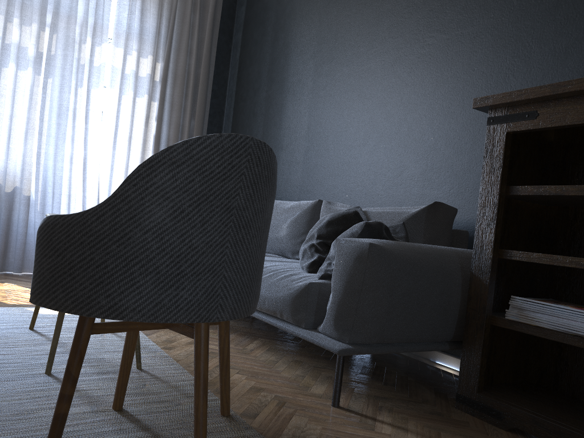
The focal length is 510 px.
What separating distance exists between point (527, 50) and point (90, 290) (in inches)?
82.9

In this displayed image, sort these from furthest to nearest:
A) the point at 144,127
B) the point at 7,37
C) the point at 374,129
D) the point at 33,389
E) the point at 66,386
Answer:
the point at 144,127 → the point at 7,37 → the point at 374,129 → the point at 33,389 → the point at 66,386

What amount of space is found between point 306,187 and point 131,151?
67.6 inches

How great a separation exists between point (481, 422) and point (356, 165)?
1817mm

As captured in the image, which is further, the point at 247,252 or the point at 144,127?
the point at 144,127

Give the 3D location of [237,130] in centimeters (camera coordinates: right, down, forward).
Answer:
(-52, -91, 480)

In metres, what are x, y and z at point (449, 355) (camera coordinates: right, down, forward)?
(0.77, 0.62, 2.46)

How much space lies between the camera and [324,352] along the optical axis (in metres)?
2.54

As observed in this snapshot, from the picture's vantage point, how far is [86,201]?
13.8 feet

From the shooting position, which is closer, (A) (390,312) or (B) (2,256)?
(A) (390,312)

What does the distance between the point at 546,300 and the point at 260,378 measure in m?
1.10

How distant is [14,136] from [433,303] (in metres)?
3.53

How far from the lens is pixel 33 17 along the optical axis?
157 inches

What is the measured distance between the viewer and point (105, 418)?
1441mm

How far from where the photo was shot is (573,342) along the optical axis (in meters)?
1.59

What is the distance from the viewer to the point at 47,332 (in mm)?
2310

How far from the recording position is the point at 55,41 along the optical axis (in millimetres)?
4061

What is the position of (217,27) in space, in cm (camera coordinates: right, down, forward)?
(-71, -190, 482)

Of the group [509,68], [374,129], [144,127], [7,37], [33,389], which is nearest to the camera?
[33,389]

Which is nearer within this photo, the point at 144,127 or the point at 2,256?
the point at 2,256

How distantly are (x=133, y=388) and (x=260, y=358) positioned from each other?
0.70 meters

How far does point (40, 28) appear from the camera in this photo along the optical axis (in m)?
3.99

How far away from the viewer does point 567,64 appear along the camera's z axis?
210 cm
